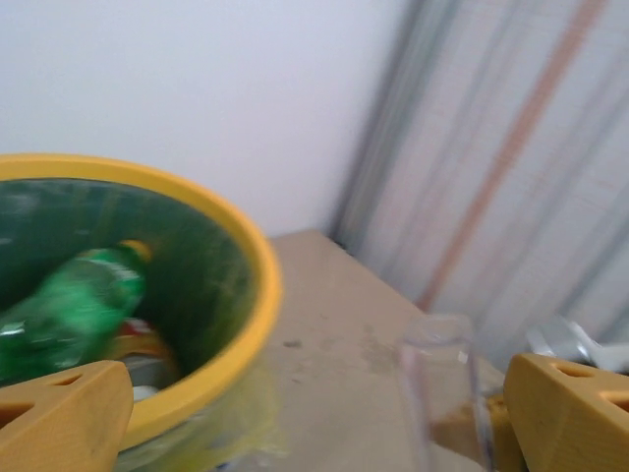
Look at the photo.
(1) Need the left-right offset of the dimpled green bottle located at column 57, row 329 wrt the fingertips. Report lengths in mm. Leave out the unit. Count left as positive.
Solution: 166
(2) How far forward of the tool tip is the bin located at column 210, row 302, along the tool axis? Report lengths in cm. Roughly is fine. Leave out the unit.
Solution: 21
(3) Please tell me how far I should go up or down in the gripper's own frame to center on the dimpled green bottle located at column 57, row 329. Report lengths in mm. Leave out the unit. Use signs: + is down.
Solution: 92
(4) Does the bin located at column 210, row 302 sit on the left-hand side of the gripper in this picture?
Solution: Yes
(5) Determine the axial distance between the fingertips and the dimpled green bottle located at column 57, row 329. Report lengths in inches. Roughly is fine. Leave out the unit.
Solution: 5
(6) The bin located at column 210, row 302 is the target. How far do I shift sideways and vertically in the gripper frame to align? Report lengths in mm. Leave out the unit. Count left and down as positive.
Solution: 92, 136
